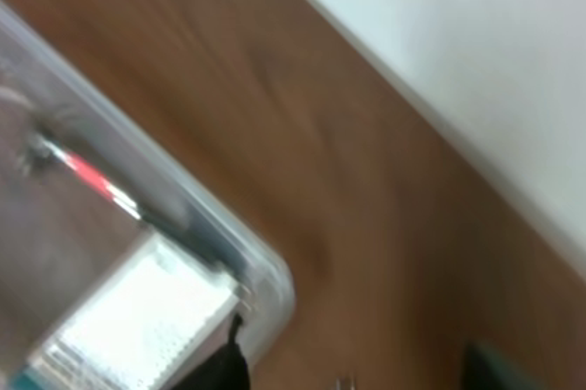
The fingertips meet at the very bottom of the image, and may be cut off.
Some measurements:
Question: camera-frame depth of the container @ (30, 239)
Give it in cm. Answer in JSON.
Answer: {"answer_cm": 34.7}

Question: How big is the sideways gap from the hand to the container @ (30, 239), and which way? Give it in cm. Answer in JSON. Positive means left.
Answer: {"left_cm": 24.9}

